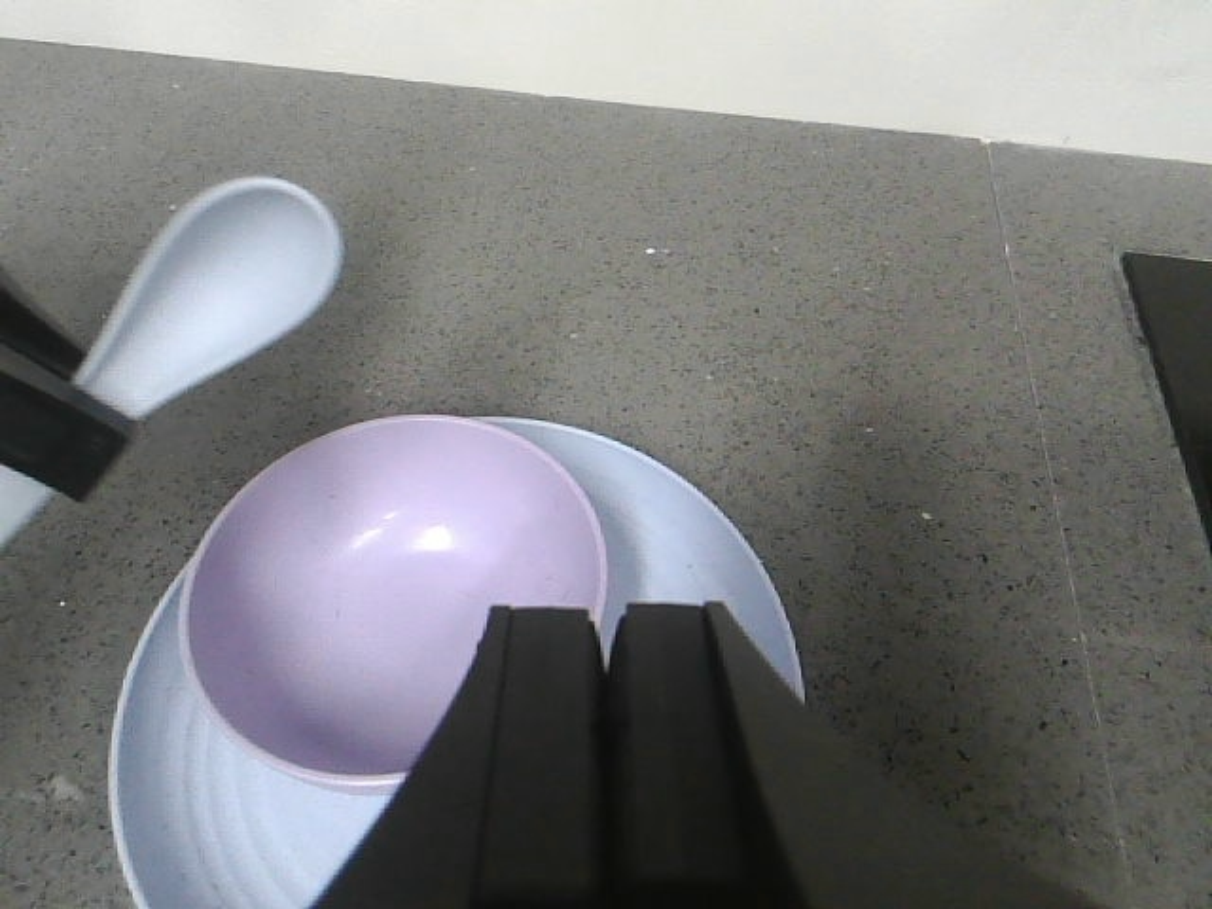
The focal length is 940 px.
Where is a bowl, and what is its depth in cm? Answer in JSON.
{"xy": [347, 578], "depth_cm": 34.5}
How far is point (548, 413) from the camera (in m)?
0.425
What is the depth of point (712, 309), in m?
0.474
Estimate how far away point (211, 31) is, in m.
0.609
